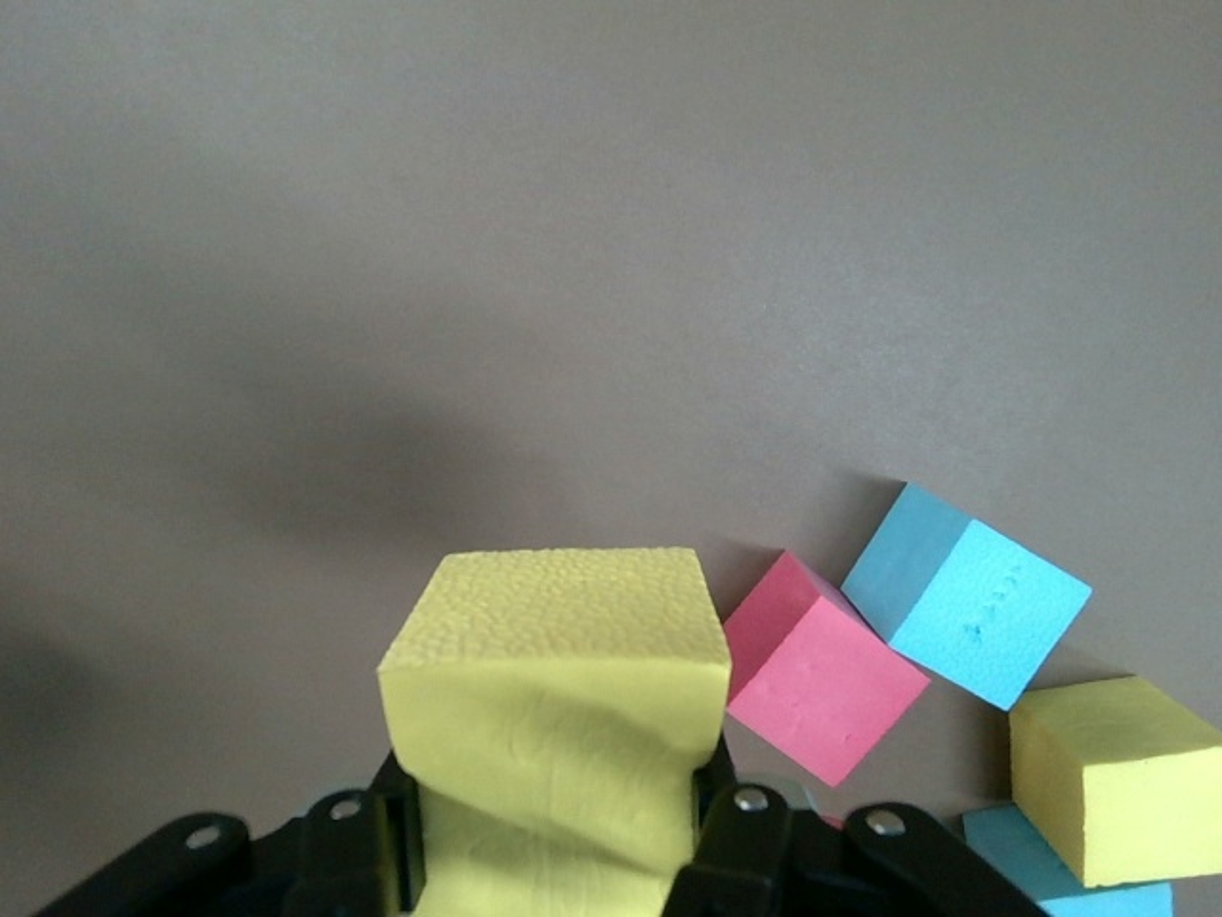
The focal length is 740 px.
The width of the yellow foam cube at (x=554, y=682) is 0.06m.
The blue block at (x=961, y=600) and the yellow foam cube at (x=554, y=682) are 0.21m apart.
The scene depth at the yellow foam cube at (x=554, y=682) is 0.12m.
